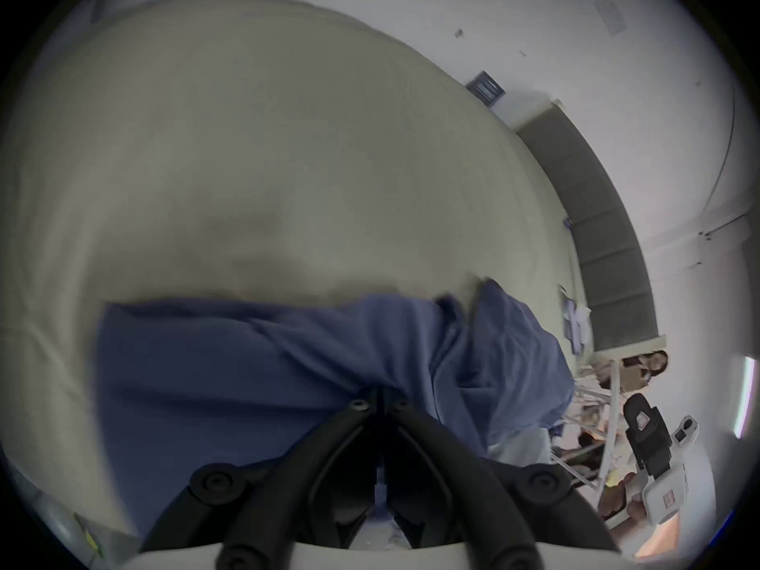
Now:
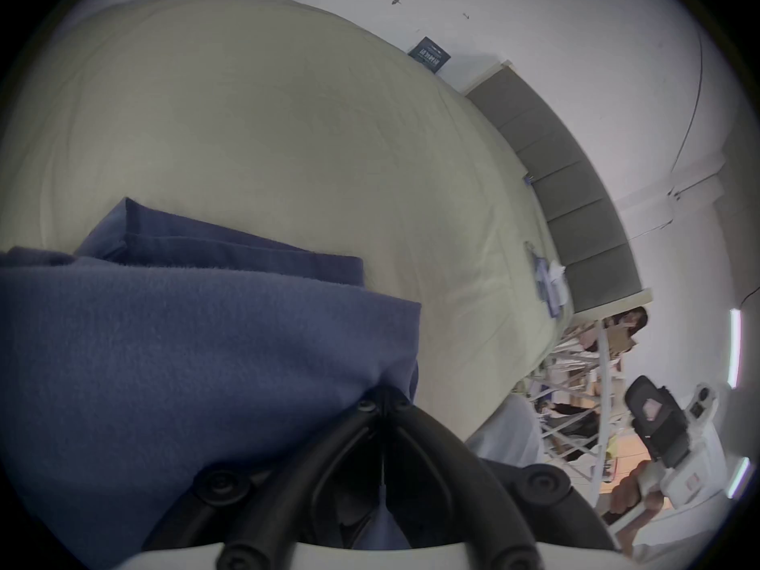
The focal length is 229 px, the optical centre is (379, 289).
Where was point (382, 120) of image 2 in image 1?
[454, 176]
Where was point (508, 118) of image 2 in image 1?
[553, 158]
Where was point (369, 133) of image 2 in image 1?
[446, 193]
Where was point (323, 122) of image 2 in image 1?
[415, 183]
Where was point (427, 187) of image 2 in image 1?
[486, 243]
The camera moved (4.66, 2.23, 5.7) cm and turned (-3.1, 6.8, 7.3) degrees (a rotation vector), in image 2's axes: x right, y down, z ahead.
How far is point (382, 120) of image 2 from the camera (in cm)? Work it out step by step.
Match in image 1: (454, 176)
Lens distortion: too large to triangulate
Depth ≈ 23.6 cm
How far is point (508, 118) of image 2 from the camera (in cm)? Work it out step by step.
Match in image 1: (553, 158)
Lens distortion: too large to triangulate
Depth ≈ 69.7 cm
